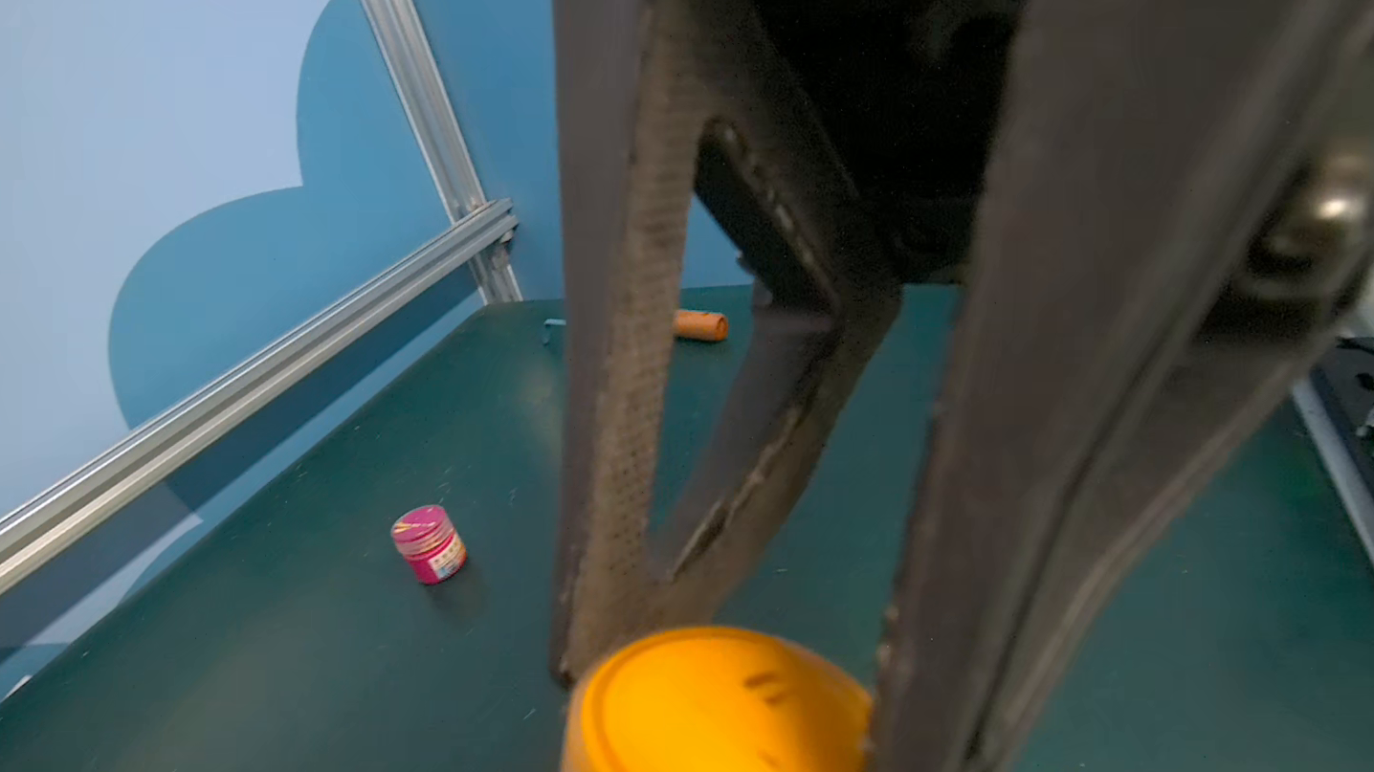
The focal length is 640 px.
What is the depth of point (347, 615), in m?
0.380
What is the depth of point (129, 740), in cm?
34.3
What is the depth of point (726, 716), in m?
0.067
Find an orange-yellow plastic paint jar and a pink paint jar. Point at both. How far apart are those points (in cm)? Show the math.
Orange-yellow plastic paint jar: at (718, 725), depth ~ 6.6 cm
Pink paint jar: at (424, 534), depth ~ 37.4 cm
Gap across the image ~ 15.4 cm
Depth gap = 37.4 - 6.6 = 30.8 cm
Straight-line distance = sqrt(gap across the image**2 + depth gap**2) = sqrt(15.4**2 + 30.8**2) = 34.4 cm
